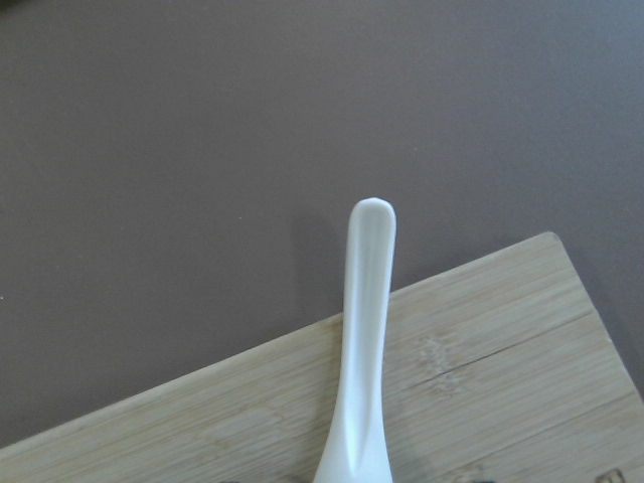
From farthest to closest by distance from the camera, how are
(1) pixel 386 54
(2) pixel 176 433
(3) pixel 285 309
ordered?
1. (1) pixel 386 54
2. (3) pixel 285 309
3. (2) pixel 176 433

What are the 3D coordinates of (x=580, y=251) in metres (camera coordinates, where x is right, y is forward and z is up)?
(0.104, 0.189, -0.003)

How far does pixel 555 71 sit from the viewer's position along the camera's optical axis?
206mm

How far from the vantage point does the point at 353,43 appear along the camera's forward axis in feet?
0.694

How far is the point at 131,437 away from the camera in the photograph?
0.162 metres

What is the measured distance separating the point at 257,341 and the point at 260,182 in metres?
0.066

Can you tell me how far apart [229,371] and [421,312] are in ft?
0.236

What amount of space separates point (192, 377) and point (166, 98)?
4.81 inches

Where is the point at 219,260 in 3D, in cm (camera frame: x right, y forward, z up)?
(-4.2, 19.2, -0.7)

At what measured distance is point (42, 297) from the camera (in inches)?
7.47

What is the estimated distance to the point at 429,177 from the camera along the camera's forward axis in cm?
19.7

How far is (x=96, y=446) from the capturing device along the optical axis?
0.161 meters

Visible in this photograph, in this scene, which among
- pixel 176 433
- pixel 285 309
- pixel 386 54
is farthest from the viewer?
pixel 386 54

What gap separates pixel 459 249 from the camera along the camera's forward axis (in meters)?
0.190

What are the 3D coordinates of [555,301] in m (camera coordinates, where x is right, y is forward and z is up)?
(0.085, 0.170, -0.021)

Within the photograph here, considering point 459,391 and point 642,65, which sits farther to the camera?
point 642,65

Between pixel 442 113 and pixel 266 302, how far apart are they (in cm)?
11.1

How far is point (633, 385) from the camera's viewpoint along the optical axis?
16.4cm

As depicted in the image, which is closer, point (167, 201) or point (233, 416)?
point (233, 416)

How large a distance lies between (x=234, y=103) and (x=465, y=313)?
0.131 m

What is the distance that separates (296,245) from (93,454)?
0.104 meters

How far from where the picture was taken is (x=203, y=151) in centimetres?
20.2

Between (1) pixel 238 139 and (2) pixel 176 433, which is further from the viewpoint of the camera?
(1) pixel 238 139
